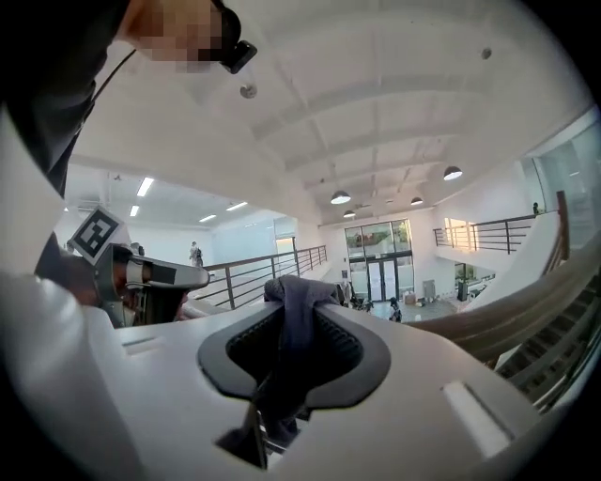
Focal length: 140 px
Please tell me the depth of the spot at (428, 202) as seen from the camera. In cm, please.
439.6 centimeters
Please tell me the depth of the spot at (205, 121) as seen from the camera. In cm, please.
144.6 centimeters
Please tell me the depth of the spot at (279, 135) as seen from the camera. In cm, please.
253.4 centimeters
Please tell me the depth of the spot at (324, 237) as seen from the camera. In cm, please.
685.3 centimeters
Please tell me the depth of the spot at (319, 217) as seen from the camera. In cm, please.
626.0 centimeters
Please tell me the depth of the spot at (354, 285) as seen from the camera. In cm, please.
644.5 centimeters
